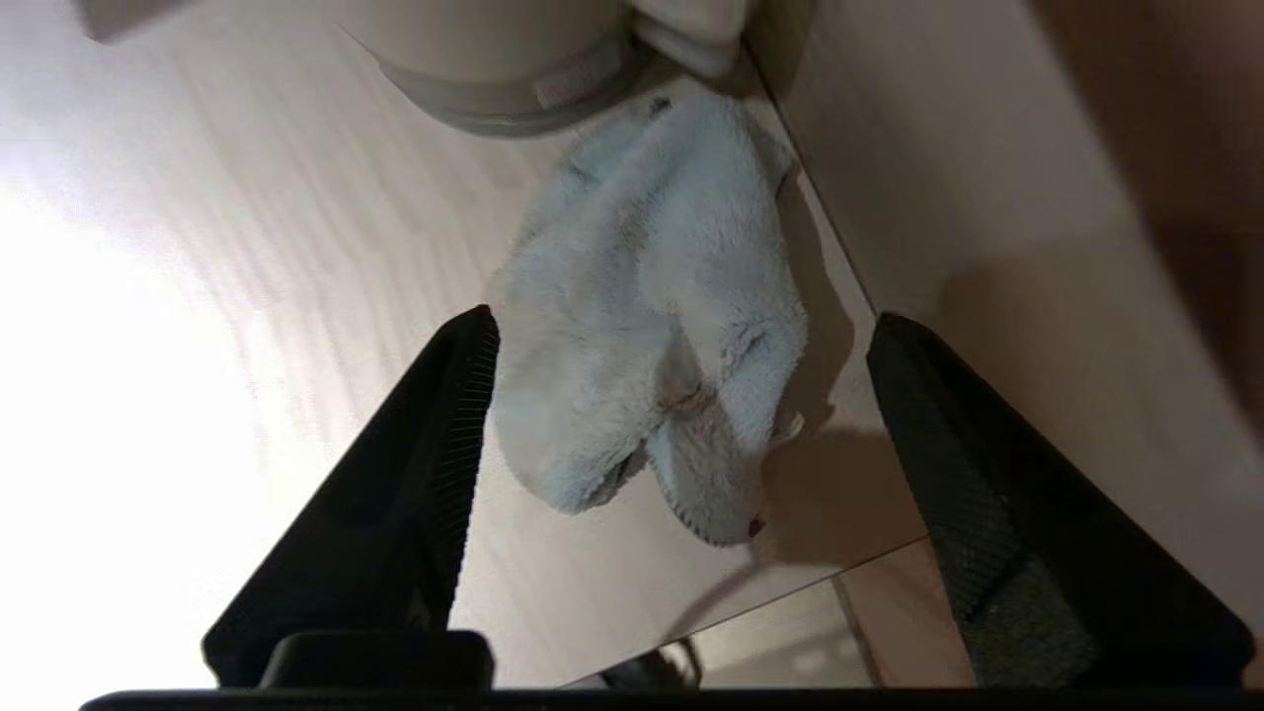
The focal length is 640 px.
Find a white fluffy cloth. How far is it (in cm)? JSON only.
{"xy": [643, 297], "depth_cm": 22.4}
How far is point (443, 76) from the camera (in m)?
0.245
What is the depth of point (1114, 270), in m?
0.127
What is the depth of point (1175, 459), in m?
0.134
